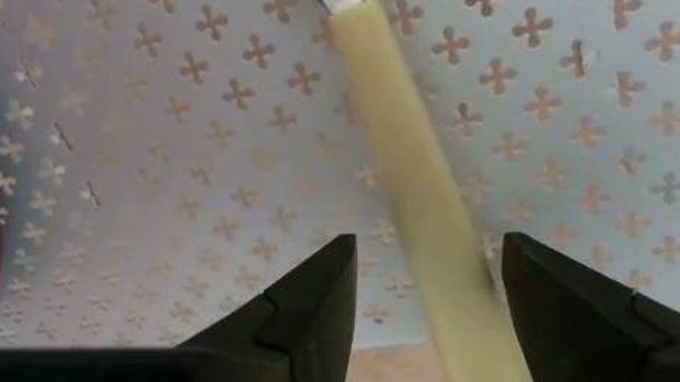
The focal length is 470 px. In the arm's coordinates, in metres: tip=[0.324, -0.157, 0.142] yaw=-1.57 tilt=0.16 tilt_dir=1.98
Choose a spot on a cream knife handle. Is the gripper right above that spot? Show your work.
Cream knife handle: pixel (466, 314)
Going straight down, the gripper lands at: (428, 250)
Gap right in the picture ≈ 0.010 m
Gap up in the picture ≈ -0.013 m
Picture right, in the arm's axes = (cos(yaw), sin(yaw)) = (cos(-1.57), sin(-1.57)) = (0.001, -1.000)
Picture up, in the arm's axes = (-sin(yaw), cos(yaw)) = (1.000, 0.001)
Move = gap right × picture right + gap up × picture up = 0.010 × (0.001, -1.000) + (-0.013) × (1.000, 0.001) = (-0.013, -0.010) m
Goal = tip + move = (0.324, -0.157) + (-0.013, -0.010) = (0.311, -0.167) m
Length of the move = √((-0.013)² + (-0.010)²) = 0.016 m
Lined up (within 0.02 m)? 0.016 < 0.02, so yes
